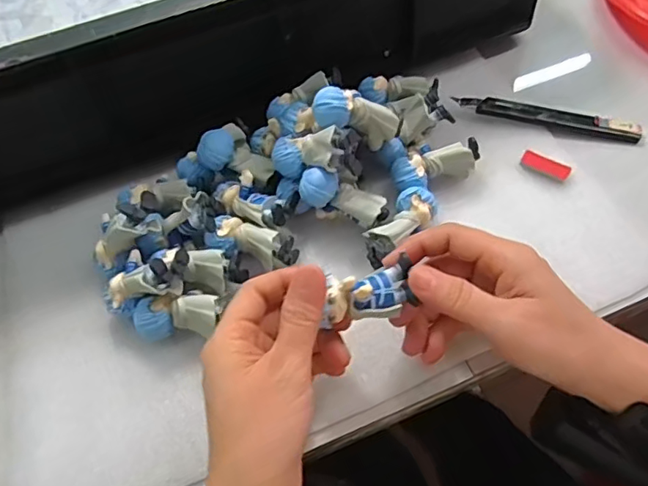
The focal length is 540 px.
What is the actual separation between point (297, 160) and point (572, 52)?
0.925 feet

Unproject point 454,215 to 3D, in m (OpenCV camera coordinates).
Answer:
(0.094, -0.020, 0.382)

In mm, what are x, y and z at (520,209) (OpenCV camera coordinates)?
(139, -24, 375)

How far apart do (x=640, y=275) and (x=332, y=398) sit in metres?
0.211

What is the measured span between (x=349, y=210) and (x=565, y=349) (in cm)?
15.9

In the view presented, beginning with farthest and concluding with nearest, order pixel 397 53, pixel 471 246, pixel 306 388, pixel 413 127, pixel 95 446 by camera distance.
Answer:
pixel 397 53 > pixel 413 127 > pixel 95 446 > pixel 471 246 > pixel 306 388

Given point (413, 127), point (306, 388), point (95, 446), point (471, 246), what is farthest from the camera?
point (413, 127)

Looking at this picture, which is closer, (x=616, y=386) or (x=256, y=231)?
(x=616, y=386)

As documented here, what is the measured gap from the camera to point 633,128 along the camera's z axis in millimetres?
393

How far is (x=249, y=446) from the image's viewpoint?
24.2cm

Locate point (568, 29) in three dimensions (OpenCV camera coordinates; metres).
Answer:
(0.222, -0.193, 0.470)

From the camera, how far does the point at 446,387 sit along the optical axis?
32.1 cm

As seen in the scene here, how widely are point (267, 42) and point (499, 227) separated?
0.784 ft

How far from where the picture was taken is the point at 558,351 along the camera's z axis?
256mm

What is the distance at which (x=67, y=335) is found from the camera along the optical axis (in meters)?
0.358

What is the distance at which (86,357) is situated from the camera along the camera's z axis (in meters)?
0.349

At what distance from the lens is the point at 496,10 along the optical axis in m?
0.432

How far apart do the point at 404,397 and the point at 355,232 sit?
113mm

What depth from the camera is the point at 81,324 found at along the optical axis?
1.187ft

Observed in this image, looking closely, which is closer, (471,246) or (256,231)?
(471,246)

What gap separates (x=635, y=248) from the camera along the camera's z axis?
13.84 inches

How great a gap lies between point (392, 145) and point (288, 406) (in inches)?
8.08

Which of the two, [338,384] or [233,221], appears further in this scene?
[233,221]
